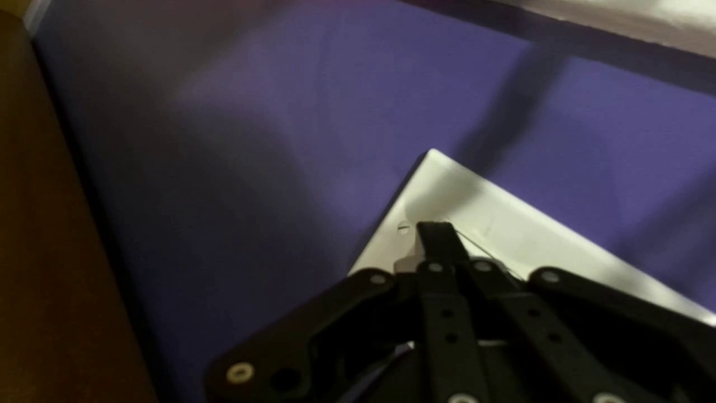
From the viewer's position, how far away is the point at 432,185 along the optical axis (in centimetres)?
19.0

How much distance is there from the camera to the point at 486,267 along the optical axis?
0.127 meters

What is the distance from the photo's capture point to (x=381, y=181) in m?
0.211

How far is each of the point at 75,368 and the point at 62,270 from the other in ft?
0.313

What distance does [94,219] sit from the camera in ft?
1.401

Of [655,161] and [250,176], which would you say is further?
[250,176]

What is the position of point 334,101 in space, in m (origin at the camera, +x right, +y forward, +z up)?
(-0.015, 0.246, 0.062)

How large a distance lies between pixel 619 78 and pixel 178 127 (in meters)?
0.330

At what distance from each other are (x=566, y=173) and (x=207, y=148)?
26.2 cm

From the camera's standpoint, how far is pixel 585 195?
6.01 inches

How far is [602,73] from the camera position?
16.0 cm

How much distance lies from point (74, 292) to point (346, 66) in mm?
256

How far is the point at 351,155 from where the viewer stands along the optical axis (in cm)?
22.8

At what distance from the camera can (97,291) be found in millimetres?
317

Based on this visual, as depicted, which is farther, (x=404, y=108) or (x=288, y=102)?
(x=288, y=102)

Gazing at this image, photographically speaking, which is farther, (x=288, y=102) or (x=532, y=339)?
(x=288, y=102)

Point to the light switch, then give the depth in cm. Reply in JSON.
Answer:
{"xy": [503, 215], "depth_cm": 16.6}

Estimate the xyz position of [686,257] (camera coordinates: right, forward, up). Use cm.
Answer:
(10.4, 13.1, -1.7)
